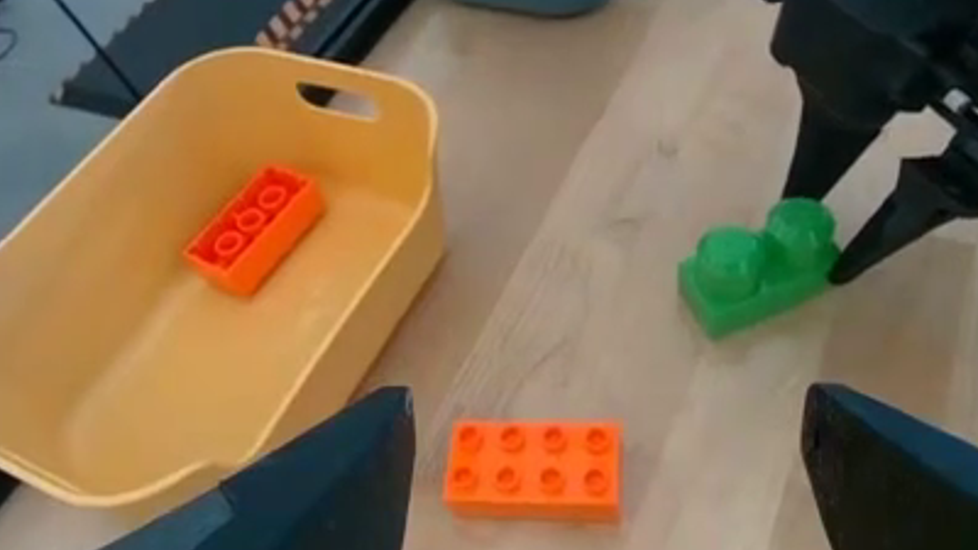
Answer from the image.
<question>For the part of the orange tray @ <116, 380> to be kept by the crop, which half of the frame should be trimmed off, right or left?
A. left
B. right</question>
<answer>B</answer>
<question>Which way, left or right, should the robot turn its wrist to bring the orange tray @ <116, 380> to the middle of the picture?
A. right
B. left</question>
<answer>B</answer>
